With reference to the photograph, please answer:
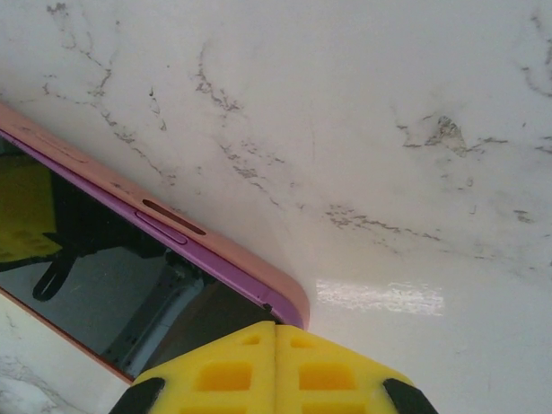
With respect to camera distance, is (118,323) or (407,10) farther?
(118,323)

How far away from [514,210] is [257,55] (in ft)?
0.247

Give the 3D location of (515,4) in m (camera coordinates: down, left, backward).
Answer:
(-0.042, -0.050, -0.073)

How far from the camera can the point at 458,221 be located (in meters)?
0.091

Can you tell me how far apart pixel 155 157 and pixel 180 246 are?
0.030 metres

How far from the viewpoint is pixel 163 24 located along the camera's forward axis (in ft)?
0.309

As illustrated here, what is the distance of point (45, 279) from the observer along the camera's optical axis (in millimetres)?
135

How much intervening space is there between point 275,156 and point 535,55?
63 mm

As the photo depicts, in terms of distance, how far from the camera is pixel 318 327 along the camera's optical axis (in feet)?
0.377

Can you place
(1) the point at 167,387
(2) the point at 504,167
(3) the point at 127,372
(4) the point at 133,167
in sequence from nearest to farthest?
(1) the point at 167,387 < (2) the point at 504,167 < (4) the point at 133,167 < (3) the point at 127,372

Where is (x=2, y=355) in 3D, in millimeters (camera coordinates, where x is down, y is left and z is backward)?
(74, 136, -174)

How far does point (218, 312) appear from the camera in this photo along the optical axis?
0.360 feet

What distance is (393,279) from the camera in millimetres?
102

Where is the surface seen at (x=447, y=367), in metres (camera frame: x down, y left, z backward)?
(0.049, -0.052, -0.107)

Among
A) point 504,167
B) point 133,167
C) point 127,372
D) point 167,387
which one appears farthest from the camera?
point 127,372

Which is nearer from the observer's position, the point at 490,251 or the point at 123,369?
the point at 490,251

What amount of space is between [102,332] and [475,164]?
141 millimetres

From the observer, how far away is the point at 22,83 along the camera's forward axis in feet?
0.373

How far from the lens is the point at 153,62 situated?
0.099 meters

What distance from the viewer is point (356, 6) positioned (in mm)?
81

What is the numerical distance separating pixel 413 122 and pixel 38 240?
12.9 cm

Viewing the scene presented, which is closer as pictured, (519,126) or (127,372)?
(519,126)

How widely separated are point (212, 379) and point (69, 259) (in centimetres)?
8.3
